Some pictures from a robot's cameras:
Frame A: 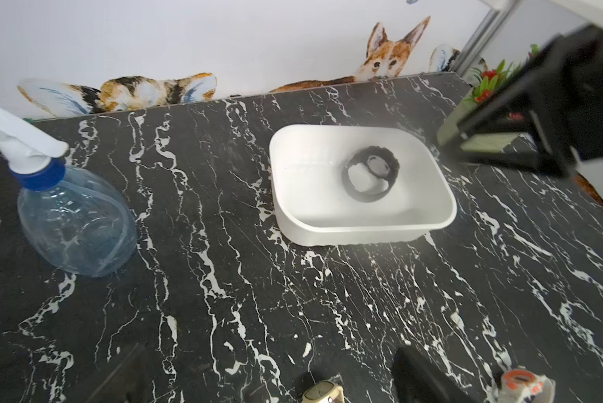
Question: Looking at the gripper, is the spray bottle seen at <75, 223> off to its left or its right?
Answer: left

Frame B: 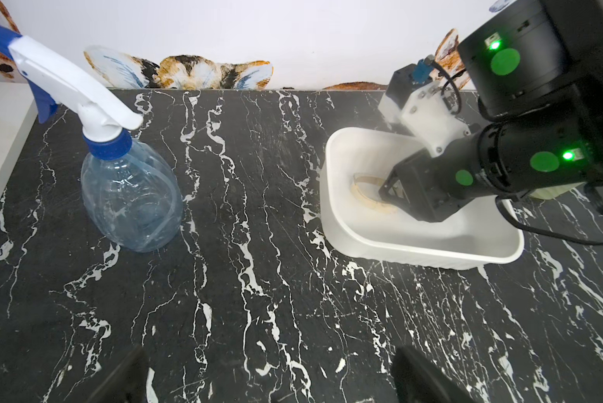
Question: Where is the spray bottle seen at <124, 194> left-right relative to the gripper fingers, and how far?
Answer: left by 12.4 cm

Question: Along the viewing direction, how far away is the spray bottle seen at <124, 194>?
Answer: about 22.0 cm

